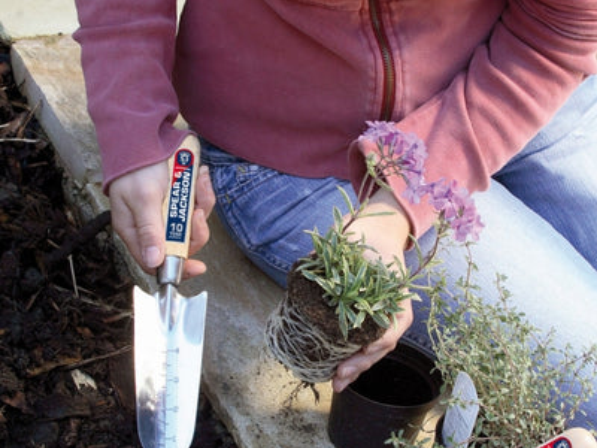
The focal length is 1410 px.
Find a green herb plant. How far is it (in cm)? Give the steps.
Pixel: (360, 265)
Edges: (294, 372), (426, 148)
Apparent span = √((426 - 294)² + (372 - 148)²) = 260 px
Real span ≈ 19.2 cm
Depth = focal length · real span / apparent span = 1410 · 19.2 / 260 = 104.1 cm
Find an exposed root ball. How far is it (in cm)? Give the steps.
Pixel: (303, 345)
Edges: (269, 317), (335, 369)
Apparent span = √((335 - 269)² + (369 - 317)²) = 84 px
Real span ≈ 6.4 cm
Depth = focal length · real span / apparent span = 1410 · 6.4 / 84 = 107.4 cm
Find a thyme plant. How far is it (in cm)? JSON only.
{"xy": [500, 377], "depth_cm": 107.3}
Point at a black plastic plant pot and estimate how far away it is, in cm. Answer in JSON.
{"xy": [384, 405], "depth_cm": 109.0}
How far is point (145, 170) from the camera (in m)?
1.100
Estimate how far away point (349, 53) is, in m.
1.140
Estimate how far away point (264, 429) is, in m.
1.146
